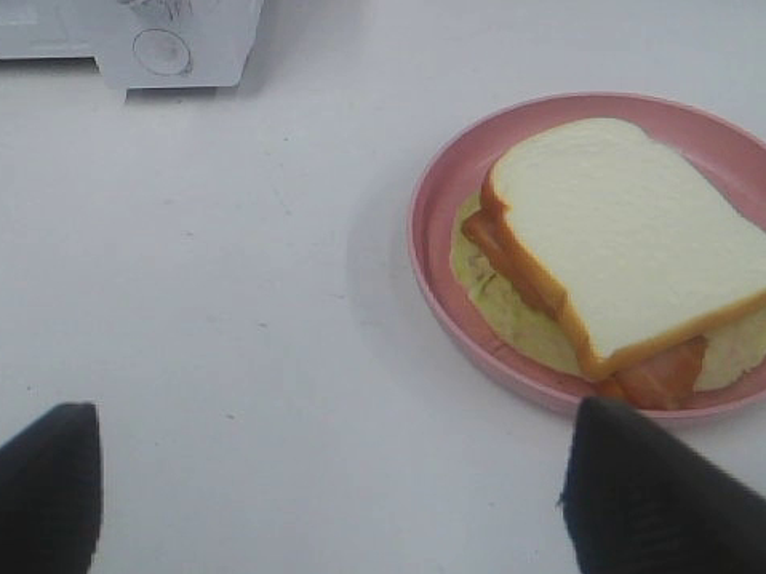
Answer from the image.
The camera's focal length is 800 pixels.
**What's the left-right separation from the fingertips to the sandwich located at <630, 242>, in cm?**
14.3 centimeters to the right

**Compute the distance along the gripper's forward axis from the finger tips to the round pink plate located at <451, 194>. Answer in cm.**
33.0 centimeters

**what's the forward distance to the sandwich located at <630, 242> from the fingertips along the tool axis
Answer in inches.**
9.7 inches

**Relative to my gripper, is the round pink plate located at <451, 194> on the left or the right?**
Right

